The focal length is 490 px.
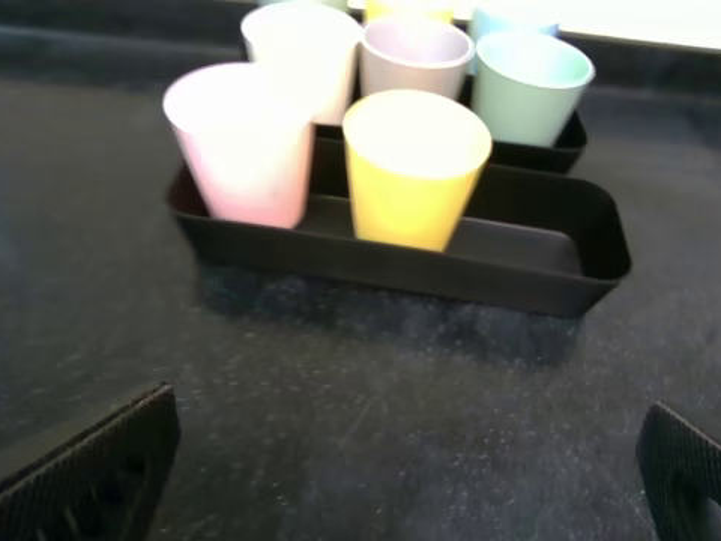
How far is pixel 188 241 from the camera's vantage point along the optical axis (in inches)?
11.70

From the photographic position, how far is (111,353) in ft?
0.831

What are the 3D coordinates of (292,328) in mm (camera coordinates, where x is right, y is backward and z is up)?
(-38, -274, -32)

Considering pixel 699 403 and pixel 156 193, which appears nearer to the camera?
pixel 699 403

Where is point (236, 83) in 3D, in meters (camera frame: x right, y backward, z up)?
(-0.075, -0.298, 0.113)

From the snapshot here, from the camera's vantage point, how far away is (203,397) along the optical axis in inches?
9.52

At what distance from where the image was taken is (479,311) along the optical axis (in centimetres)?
29.4

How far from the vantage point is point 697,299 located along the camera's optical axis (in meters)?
0.307

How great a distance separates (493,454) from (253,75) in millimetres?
254

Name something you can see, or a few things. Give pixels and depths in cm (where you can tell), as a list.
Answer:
- yellow cup (416, 166)
- pink cup (245, 143): 25.1 cm

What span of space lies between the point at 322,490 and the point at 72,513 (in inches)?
6.30

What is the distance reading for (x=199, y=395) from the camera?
9.54 inches

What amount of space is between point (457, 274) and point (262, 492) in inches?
5.95

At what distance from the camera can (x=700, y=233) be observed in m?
0.355

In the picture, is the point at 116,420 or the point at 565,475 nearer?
the point at 116,420

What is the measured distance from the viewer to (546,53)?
0.364 metres

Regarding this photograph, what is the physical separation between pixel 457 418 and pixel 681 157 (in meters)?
0.355

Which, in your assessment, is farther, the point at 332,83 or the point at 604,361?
the point at 332,83
